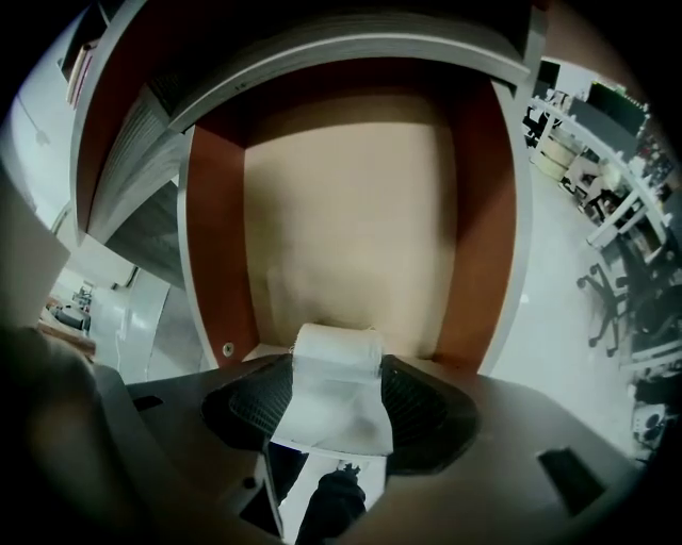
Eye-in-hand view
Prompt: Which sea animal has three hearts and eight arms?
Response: An octopus

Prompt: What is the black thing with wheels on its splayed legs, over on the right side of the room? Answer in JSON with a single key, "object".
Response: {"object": "office chair"}

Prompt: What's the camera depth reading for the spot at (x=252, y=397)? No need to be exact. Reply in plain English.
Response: The z-distance from the camera to the spot at (x=252, y=397) is 5 centimetres.

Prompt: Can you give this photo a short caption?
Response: Gripper holding a white roll

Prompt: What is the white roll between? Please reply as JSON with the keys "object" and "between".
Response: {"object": "white roll", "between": "the two black gripper fingers"}

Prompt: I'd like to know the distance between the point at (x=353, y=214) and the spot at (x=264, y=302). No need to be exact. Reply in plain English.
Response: The vector from the point at (x=353, y=214) to the spot at (x=264, y=302) has a length of 10 centimetres.

